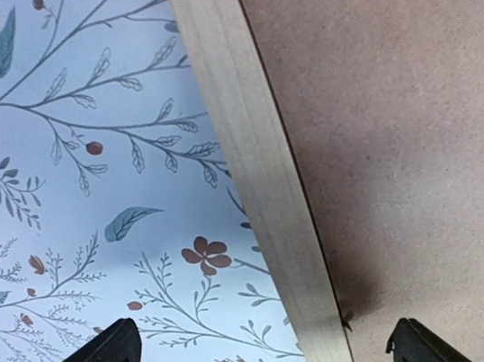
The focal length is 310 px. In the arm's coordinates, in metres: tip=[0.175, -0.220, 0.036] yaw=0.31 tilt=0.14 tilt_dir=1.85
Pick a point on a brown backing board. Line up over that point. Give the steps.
Brown backing board: pixel (413, 82)
Where the gripper would land: (266, 282)
Offset right in the image ≈ 0.045 m
Offset up in the image ≈ 0.082 m
Image right, in the arm's axes = (cos(yaw), sin(yaw)) = (cos(0.31), sin(0.31)) = (0.952, 0.305)
Image up, in the arm's axes = (-sin(yaw), cos(yaw)) = (-0.305, 0.952)
Move = offset right × image right + offset up × image up = 0.045 × (0.952, 0.305) + 0.082 × (-0.305, 0.952) = (0.018, 0.092) m
Goal = tip + move = (0.175, -0.220) + (0.018, 0.092) = (0.193, -0.128) m
Length of the move = √(0.018² + 0.092²) = 0.094 m
Lined up before the move (within 0.02 m)? 0.094 ≥ 0.02, so no
